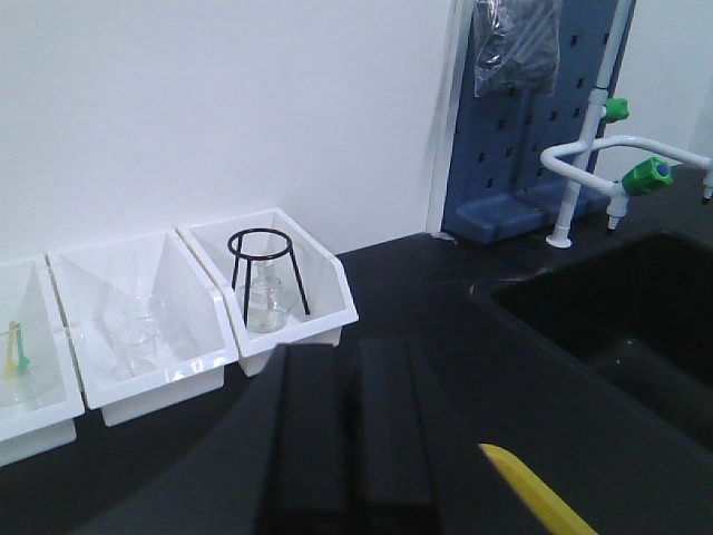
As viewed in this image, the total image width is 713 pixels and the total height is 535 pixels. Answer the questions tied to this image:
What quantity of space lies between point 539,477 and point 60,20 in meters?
0.690

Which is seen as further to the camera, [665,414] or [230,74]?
[665,414]

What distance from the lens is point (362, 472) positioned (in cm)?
7.7

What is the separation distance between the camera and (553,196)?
1089 millimetres

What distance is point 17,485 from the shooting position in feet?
1.733

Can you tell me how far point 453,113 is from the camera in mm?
933

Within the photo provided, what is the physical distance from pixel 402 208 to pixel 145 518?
0.939 metres

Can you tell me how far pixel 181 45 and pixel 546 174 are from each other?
763 mm

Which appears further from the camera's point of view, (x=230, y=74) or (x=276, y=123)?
(x=276, y=123)

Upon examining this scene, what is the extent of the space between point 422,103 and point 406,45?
10.4 centimetres

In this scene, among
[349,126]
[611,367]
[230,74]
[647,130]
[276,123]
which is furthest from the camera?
[647,130]

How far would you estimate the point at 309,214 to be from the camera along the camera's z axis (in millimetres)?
885

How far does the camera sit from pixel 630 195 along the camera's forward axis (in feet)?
2.458

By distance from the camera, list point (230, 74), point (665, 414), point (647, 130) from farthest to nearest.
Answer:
point (647, 130) > point (665, 414) > point (230, 74)

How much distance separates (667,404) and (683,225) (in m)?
0.376

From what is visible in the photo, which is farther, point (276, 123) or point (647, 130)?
point (647, 130)

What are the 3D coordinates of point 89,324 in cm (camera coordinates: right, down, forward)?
(-32.7, 10.4, 71.7)

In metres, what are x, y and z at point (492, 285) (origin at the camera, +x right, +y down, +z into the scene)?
(0.240, 0.067, 0.882)

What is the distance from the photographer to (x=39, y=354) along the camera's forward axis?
60.7cm

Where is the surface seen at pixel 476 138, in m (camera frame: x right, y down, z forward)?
(0.234, -0.185, 0.968)

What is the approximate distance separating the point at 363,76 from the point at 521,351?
45.4 cm

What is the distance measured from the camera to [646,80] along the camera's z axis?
1205mm

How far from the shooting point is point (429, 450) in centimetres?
8.0
